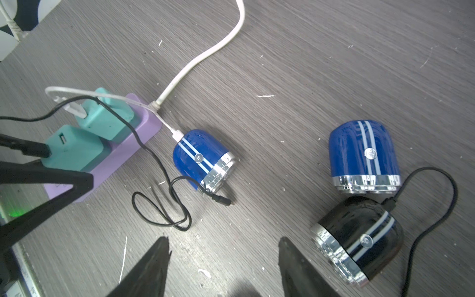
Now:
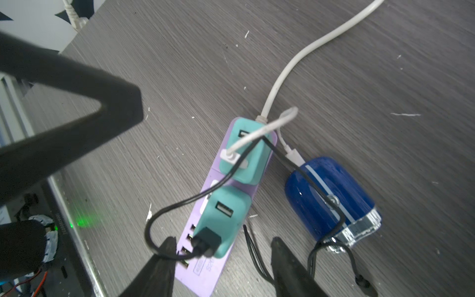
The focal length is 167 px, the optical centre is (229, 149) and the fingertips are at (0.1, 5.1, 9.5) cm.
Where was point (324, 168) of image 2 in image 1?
[192, 136]
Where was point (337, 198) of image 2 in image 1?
[202, 155]
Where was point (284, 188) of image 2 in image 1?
[172, 159]
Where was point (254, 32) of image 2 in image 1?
[166, 41]
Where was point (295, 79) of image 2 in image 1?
[194, 75]
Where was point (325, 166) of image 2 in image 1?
[193, 135]
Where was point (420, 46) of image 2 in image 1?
[274, 49]
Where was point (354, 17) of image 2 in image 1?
[233, 29]
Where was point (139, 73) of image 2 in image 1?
[73, 76]
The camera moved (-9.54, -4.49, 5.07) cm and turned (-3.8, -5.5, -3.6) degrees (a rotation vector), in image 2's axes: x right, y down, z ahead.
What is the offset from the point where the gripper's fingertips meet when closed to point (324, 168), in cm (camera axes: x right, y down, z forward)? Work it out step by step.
In image 1: (192, 136)
Lens distortion: small
Without the rotation = (192, 136) rotated by (3.8, 5.5, 3.6) degrees = (210, 123)
Shift in x = 210 - 324 = -114 px
Pixels from centre = 210 - 229 = -19 px
Depth = (focal length · move right - pixels from centre · move ahead) / shift = (167 · (-9.54) - (-19) · 5.07) / (-114) = (-1593.18 - (-96.33)) / (-114) = -1496.85 / (-114) = 13.1 cm
Right of the camera = (x - centre x) · depth / focal length = (324 - 229) · 13.1 / 167 = 7.5 cm
Down from the camera = (y - centre y) · depth / focal length = (168 - 149) · 13.1 / 167 = 1.5 cm
From the fingertips = (right, down, depth) - fingertips = (7.5, 1.5, 13.1) - (0.1, 5.1, 9.5) = (7.4, -3.6, 3.6) cm
Would closing now pinch that exact spot? no
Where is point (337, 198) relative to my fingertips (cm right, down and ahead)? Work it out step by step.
In image 1: (202, 155)
Lens distortion: small
Without the rotation = (202, 155) rotated by (3.8, 5.5, 3.6) degrees = (218, 143)
Shift in x = 218 - 337 = -119 px
Pixels from centre = 218 - 229 = -11 px
Depth = (focal length · move right - pixels from centre · move ahead) / shift = (167 · (-9.54) - (-11) · 5.07) / (-119) = (-1593.18 - (-55.77)) / (-119) = -1537.41 / (-119) = 12.9 cm
Right of the camera ≈ 8.4 cm
Down from the camera ≈ 3.5 cm
From the fingertips = (right, down, depth) - fingertips = (8.4, 3.5, 12.9) - (0.1, 5.1, 9.5) = (8.3, -1.6, 3.4) cm
Would closing now pinch that exact spot? no
